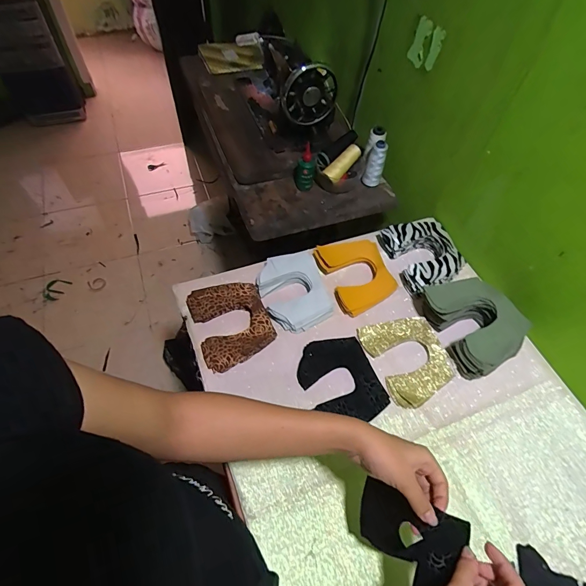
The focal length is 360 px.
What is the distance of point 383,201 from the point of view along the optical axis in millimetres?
923

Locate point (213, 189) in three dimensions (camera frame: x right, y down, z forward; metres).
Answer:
(-0.437, -0.574, 1.980)

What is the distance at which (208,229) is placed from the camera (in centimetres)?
172.2

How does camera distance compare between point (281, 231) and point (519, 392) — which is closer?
point (519, 392)

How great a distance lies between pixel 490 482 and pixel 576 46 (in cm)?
64.6

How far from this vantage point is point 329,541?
0.500m

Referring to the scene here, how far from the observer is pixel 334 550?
19.53 inches

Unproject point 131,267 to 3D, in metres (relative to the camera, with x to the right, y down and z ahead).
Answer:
(-0.765, -0.121, 1.701)

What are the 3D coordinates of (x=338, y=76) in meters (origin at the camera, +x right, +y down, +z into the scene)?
(0.150, -0.707, 1.169)

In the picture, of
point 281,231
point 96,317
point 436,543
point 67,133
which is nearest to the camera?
point 436,543

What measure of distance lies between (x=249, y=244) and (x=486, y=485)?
4.495ft

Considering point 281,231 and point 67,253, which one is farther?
point 67,253

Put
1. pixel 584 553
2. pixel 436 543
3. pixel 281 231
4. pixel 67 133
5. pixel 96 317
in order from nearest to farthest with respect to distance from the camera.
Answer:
pixel 436 543, pixel 584 553, pixel 281 231, pixel 96 317, pixel 67 133

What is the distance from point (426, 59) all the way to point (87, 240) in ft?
5.529

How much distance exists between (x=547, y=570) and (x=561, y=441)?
19.4 cm

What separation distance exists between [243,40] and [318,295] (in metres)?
0.786

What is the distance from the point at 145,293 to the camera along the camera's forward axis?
163.8 centimetres

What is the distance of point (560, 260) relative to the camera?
1.975 ft

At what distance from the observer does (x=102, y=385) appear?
0.283 meters

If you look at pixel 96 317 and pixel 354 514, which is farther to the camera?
pixel 96 317

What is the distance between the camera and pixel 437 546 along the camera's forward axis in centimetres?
38.1

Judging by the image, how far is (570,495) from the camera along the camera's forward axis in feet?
1.801

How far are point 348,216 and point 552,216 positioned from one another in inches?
16.41
